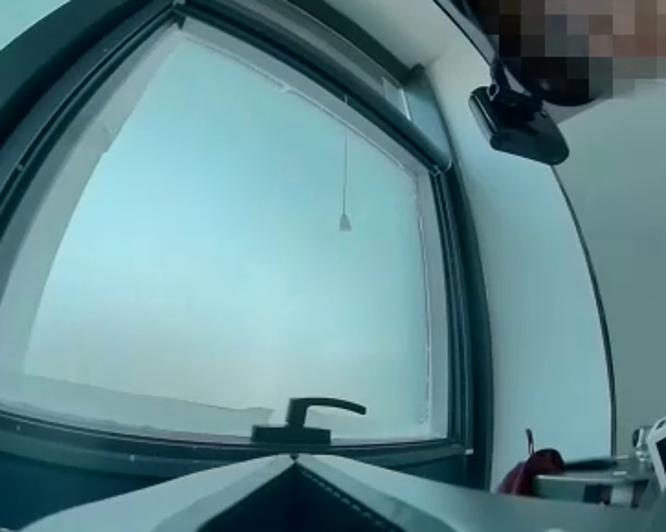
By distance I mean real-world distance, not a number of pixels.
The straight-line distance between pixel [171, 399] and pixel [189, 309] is 11.5 centimetres.
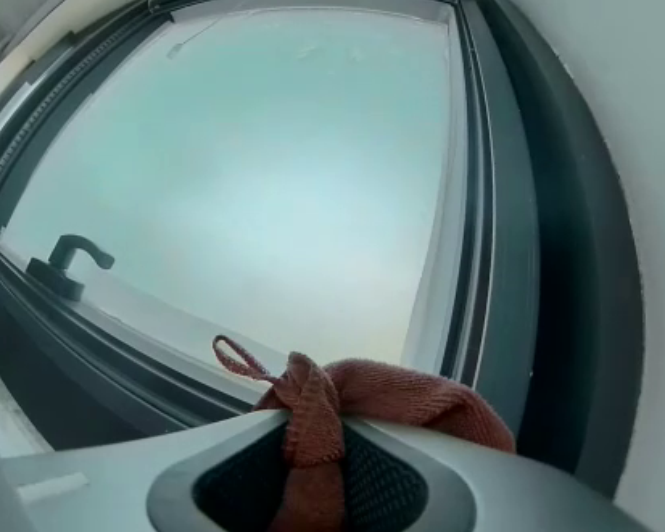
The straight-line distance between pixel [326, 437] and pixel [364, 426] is 1.6 centimetres.
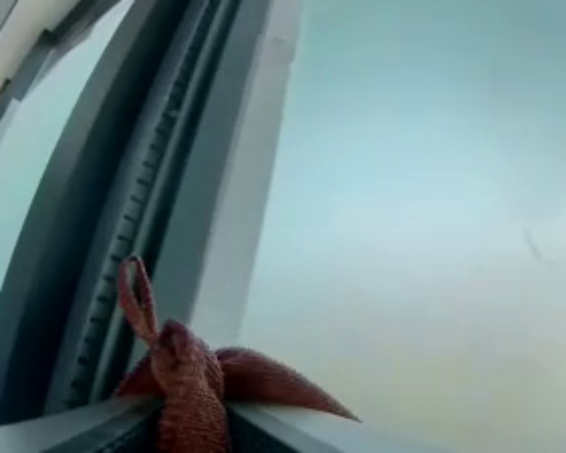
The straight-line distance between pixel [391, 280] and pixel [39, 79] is 192.2 centimetres.
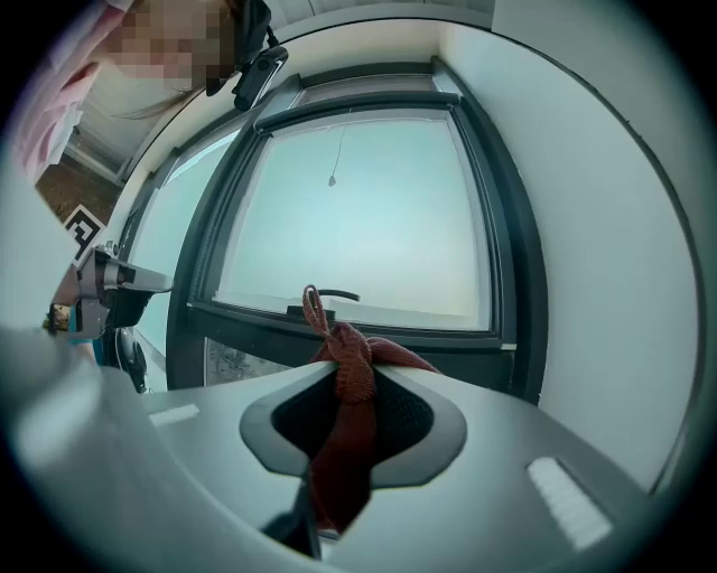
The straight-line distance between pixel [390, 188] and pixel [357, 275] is 26.4 centimetres.
